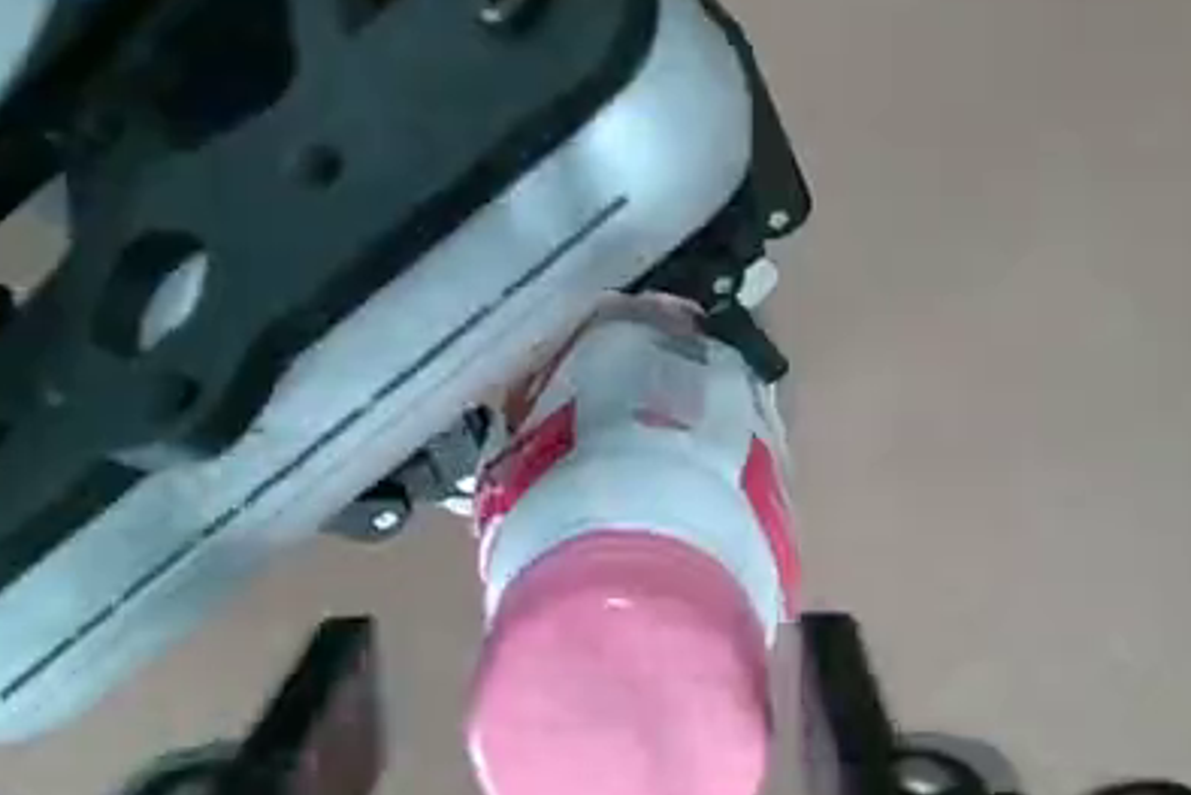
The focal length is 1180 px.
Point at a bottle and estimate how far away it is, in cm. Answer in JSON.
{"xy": [633, 518], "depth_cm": 16.6}
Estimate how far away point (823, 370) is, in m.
0.344
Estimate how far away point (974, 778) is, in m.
0.105
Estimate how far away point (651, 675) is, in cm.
14.3
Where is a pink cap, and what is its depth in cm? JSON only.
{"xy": [618, 720], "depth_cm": 14.3}
